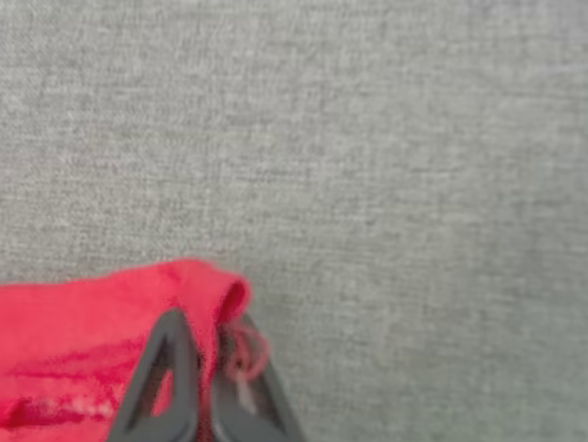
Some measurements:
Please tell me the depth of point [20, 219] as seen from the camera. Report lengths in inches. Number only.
5.5

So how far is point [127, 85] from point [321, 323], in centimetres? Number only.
6.7

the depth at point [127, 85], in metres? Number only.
0.148

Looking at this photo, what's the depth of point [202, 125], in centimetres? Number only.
14.4

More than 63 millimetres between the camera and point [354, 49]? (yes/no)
yes

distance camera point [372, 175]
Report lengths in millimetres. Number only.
139

